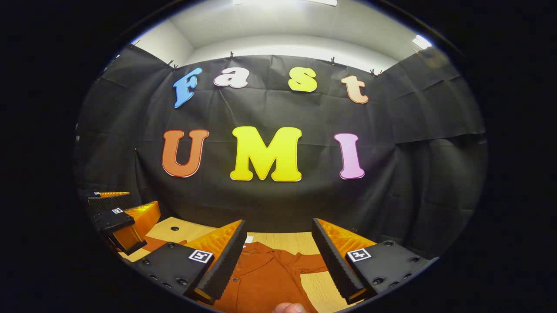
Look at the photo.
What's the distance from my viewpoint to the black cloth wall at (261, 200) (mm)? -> About 688 mm
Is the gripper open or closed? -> The gripper is open.
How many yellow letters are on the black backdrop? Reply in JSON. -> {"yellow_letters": 2}
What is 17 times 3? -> 17 times 3 is 51.
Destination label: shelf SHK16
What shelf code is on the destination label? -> Shelf SHK16
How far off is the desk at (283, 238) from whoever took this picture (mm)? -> About 639 mm
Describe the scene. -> A fisheye view shows a black cloth backdrop decorated with large colourful letters. In front of it, a rust-orange garment lies on a light wooden surface. Black and orange gripper fingers reach in from the lower part of the view.
